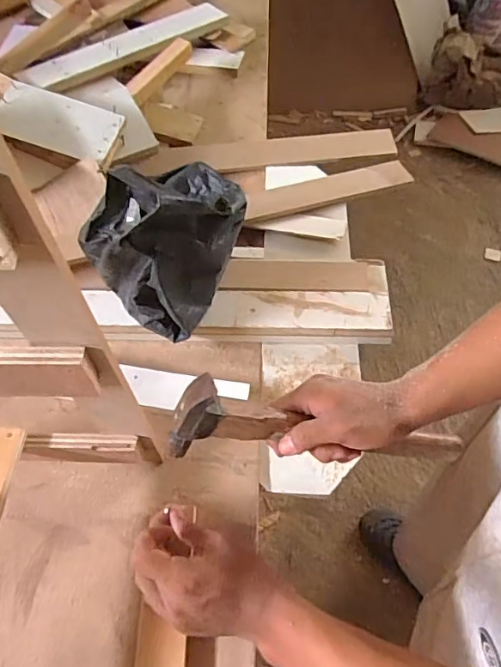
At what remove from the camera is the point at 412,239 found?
5.525 feet

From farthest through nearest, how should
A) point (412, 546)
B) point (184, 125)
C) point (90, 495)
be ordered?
point (412, 546) > point (184, 125) > point (90, 495)

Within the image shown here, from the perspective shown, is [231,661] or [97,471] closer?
[231,661]

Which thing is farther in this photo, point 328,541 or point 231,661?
point 328,541

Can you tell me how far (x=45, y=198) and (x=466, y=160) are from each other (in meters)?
1.634

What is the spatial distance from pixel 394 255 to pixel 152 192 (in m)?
1.329

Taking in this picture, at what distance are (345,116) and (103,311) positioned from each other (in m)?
1.706

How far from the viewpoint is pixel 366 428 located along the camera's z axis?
0.434m

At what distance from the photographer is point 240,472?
21.72 inches

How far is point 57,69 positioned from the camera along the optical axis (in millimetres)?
863

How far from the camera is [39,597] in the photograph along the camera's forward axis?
0.494 metres

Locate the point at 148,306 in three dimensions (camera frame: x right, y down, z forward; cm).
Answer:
(-12.0, -3.1, 58.1)

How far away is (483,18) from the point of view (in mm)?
2069

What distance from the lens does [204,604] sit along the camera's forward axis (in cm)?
42.5

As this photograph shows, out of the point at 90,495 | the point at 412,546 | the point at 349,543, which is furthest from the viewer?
the point at 349,543

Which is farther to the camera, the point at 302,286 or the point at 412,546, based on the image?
the point at 412,546

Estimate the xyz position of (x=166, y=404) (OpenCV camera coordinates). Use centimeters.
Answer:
(-9.8, 8.2, 57.8)

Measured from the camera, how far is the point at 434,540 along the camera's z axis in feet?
3.156

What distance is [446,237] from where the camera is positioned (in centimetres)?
169.9

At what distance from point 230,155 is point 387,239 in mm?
1004

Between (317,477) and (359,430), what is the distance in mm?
143

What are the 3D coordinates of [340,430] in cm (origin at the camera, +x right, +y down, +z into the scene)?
(7.5, 8.2, 43.4)

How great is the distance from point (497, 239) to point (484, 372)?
1436 millimetres
